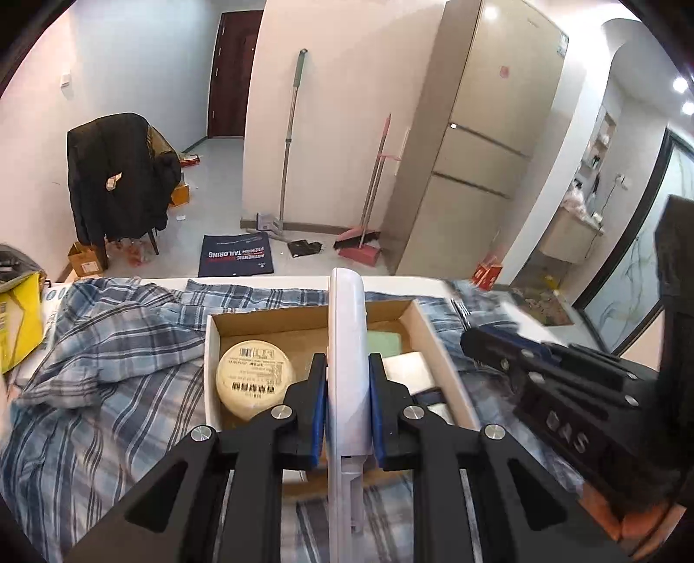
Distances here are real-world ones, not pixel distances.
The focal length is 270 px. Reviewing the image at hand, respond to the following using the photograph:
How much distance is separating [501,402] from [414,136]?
1.43 m

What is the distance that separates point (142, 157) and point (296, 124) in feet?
2.78

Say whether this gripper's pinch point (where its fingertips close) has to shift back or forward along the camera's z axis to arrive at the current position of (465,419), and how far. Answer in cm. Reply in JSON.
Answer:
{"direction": "forward", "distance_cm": 10.2}

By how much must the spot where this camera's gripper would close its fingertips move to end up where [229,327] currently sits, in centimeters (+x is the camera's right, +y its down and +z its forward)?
(-12.7, 0.3, 13.7)

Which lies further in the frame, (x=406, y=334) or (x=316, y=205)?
(x=316, y=205)

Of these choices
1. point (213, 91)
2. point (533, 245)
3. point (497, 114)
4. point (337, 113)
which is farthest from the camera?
point (213, 91)

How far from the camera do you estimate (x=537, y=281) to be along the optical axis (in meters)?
2.09

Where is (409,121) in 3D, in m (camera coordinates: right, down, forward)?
(0.366, -1.000, 1.290)

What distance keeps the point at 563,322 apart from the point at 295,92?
258.7 cm

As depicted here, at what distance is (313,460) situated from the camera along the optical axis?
63mm

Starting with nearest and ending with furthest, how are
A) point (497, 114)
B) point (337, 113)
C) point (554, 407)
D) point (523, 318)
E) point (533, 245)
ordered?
point (554, 407) → point (523, 318) → point (497, 114) → point (337, 113) → point (533, 245)

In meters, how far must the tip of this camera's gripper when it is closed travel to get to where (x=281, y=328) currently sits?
0.18

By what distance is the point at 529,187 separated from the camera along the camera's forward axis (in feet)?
4.18

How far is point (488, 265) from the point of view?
5.002 feet

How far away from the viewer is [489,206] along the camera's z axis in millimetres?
1203

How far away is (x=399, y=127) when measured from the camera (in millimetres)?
1322

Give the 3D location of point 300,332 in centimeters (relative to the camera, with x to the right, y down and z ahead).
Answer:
(-5.4, 4.7, 30.3)

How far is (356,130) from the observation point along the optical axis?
132.2 centimetres

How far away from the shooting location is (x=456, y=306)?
40.1 cm

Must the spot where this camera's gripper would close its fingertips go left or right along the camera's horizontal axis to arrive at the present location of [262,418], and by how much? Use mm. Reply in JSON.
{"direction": "left", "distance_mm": 26}

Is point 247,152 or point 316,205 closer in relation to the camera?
point 247,152

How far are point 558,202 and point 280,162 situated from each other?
177.7cm

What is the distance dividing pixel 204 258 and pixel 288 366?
56.43 inches

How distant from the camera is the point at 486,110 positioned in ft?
2.75

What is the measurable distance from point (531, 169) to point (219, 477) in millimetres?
1856

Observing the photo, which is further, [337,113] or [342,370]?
[337,113]

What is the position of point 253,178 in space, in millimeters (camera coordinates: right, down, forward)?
(-572, -702, 1460)
